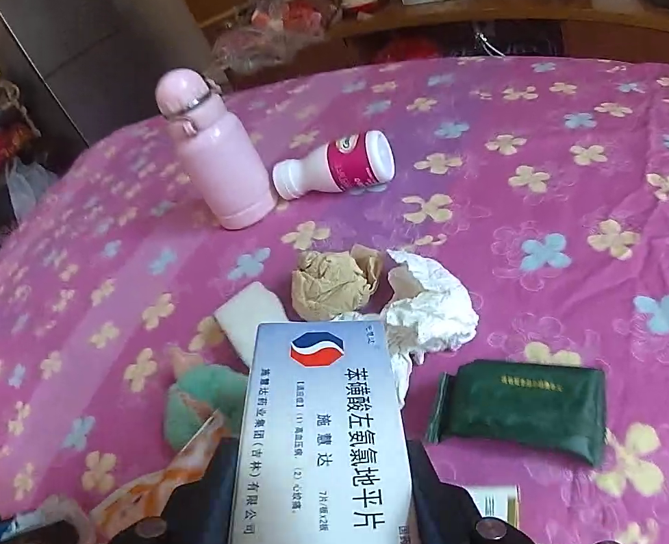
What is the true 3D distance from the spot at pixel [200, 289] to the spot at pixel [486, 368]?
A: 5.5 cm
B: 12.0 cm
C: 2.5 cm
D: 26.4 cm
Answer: D
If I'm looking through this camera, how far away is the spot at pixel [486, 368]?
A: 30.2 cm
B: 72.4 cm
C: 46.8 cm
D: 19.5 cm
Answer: D
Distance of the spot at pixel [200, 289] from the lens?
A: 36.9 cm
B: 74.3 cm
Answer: A
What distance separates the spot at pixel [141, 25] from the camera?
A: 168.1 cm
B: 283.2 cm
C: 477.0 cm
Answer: A
